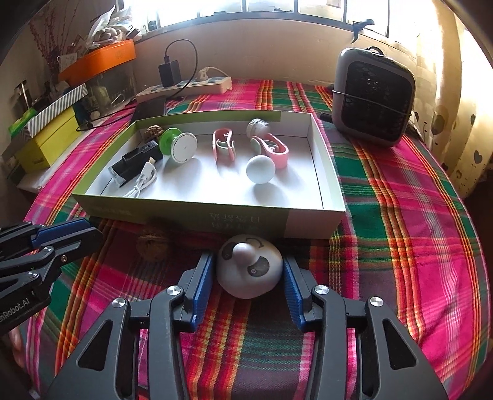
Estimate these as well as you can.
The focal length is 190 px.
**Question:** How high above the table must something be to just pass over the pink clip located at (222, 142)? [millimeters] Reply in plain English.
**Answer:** Its top is 19 mm up.

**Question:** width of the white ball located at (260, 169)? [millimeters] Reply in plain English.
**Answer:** Best guess: 26 mm.

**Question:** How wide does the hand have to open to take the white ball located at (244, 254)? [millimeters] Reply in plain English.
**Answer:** Around 14 mm across.

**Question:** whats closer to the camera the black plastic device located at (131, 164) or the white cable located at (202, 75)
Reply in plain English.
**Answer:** Going with the black plastic device.

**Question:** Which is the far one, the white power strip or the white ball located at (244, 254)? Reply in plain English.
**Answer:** The white power strip is more distant.

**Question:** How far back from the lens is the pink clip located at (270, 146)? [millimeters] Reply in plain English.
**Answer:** It's roughly 187 mm from the lens.

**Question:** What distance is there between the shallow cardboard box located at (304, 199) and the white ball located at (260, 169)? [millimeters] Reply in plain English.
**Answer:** About 46 mm.

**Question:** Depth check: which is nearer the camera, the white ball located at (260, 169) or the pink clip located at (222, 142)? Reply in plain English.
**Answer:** The closer one is the white ball.

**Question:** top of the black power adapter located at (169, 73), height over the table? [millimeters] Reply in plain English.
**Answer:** It reaches 98 mm.

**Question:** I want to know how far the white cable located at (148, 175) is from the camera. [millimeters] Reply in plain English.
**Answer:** Around 176 mm.

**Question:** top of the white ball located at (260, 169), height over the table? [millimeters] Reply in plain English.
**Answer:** It reaches 25 mm.

